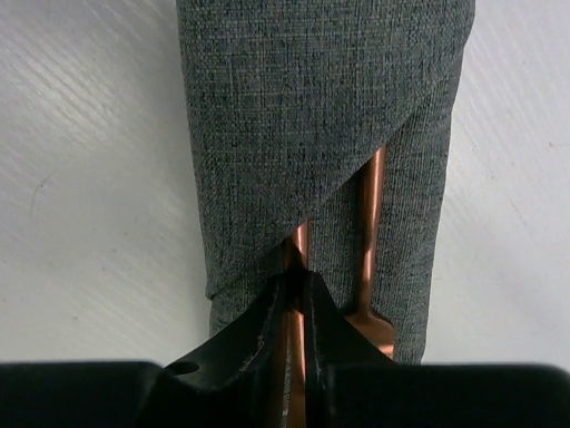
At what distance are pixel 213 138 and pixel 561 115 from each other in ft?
0.439

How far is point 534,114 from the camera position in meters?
0.163

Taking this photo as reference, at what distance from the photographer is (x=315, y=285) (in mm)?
126

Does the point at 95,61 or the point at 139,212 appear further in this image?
the point at 139,212

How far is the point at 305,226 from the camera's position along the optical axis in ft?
0.474

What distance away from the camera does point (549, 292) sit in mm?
202

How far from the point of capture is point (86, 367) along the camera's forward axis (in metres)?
0.035

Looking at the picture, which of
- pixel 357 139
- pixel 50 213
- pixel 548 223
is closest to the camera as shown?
pixel 357 139

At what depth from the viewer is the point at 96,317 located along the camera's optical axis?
17.6 centimetres

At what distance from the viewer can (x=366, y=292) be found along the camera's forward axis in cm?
15.8

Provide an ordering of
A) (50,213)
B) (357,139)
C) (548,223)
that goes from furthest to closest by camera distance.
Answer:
(548,223), (50,213), (357,139)

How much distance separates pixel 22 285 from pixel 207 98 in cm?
10.3

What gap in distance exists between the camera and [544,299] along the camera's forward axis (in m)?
0.204

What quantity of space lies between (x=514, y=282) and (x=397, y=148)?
106 mm

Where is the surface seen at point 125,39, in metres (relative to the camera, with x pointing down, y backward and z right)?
(-0.052, -0.137, -0.048)

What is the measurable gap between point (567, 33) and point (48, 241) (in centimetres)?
19.9

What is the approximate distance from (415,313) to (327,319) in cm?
8.4

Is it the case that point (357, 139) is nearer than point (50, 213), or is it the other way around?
point (357, 139)

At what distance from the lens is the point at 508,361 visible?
21.8 cm

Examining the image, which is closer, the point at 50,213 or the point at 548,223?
the point at 50,213

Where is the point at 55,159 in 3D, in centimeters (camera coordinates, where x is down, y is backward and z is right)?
(-1.8, -14.9, -7.5)

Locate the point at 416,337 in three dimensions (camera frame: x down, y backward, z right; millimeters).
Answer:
(50, -175, 54)
